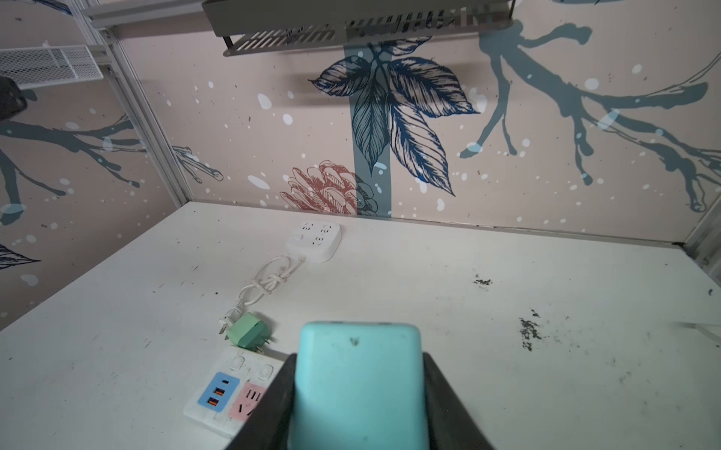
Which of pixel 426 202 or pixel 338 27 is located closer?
pixel 338 27

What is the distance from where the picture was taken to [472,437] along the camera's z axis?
5.9 cm

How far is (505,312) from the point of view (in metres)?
0.375

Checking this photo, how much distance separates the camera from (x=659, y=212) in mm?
460

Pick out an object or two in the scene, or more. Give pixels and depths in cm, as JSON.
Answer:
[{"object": "teal plug", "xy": [359, 381], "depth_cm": 7.5}]

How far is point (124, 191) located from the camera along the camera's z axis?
2.112ft

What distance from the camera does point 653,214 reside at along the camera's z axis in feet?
1.525

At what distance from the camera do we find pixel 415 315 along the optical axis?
0.383 meters

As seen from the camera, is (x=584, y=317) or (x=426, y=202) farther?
(x=426, y=202)

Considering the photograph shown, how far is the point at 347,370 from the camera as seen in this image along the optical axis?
7.7 centimetres

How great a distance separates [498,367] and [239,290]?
1.366 feet

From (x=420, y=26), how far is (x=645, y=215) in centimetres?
53.3

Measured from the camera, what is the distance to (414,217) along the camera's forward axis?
611mm

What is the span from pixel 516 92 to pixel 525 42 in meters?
0.068

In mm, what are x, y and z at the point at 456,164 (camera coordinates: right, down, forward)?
(201, -111, 526)

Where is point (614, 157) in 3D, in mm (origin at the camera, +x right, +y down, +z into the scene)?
(444, -104, 439)

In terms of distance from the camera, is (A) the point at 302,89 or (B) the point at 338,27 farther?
(A) the point at 302,89

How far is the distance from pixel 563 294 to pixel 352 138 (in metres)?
0.463
